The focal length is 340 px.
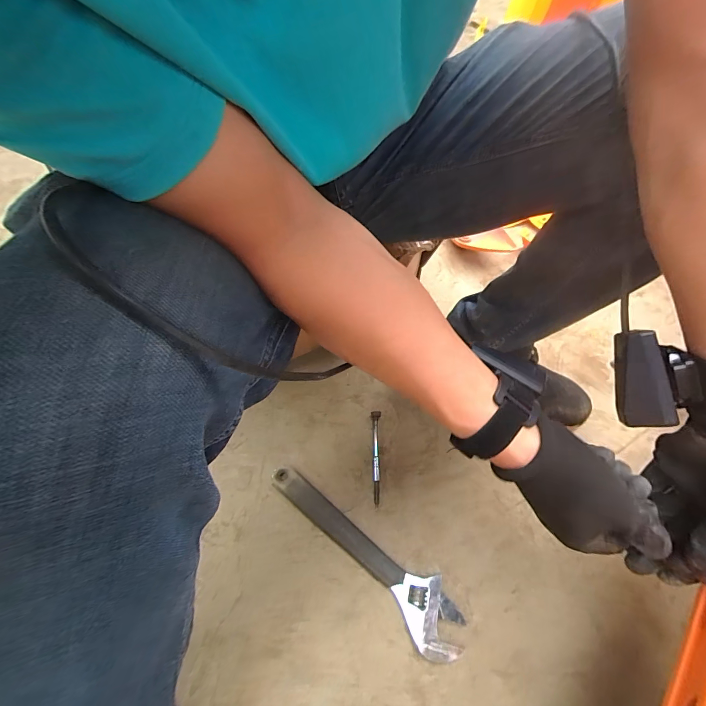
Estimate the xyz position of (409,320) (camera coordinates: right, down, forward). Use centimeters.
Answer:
(4.0, -2.3, 24.2)

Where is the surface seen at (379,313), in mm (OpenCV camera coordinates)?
(18, -27, 235)

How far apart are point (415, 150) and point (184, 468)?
1.119 ft

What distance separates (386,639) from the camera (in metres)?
0.39

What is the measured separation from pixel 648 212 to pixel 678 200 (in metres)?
0.02

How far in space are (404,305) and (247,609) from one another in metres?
0.41

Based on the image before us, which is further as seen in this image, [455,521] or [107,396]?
[455,521]

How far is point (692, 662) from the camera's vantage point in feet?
0.80

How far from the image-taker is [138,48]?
134 mm

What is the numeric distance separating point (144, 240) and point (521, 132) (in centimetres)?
30.6

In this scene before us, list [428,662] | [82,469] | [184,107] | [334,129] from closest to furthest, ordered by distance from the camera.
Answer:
[82,469]
[184,107]
[334,129]
[428,662]

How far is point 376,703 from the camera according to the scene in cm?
36.3

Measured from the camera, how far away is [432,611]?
397 mm

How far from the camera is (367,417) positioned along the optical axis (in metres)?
0.55

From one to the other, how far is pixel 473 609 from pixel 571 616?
0.12 m

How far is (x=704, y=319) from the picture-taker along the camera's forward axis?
213 mm

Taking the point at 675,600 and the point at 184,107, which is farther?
the point at 675,600

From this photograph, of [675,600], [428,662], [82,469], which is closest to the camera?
[82,469]

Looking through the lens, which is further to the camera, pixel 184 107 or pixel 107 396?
pixel 184 107

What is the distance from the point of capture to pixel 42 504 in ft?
0.34

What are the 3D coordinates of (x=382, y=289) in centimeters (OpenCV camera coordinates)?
(2.1, -4.4, 23.8)

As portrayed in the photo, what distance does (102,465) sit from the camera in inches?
4.41

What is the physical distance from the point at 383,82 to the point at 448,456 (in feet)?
1.50
